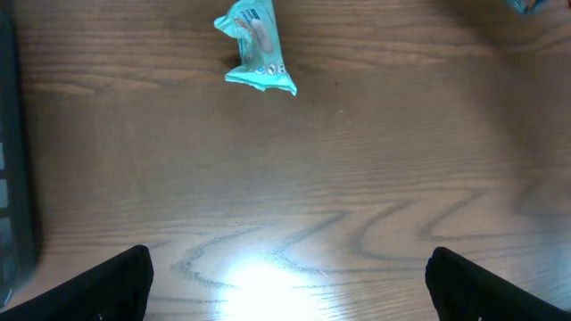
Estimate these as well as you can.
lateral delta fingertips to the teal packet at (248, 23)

Left: 4.3 cm.

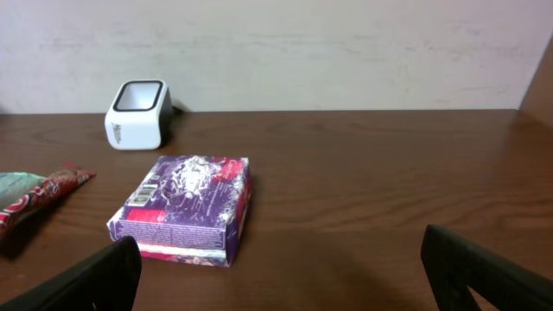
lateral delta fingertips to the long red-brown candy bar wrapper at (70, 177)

Left: 27.5 cm.

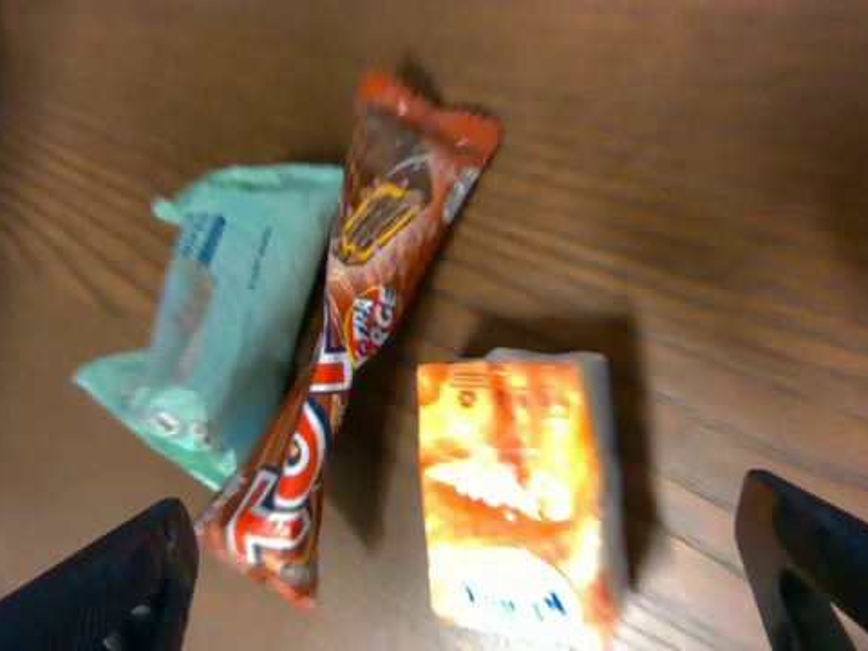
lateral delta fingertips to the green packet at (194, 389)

Left: 8.5 cm.

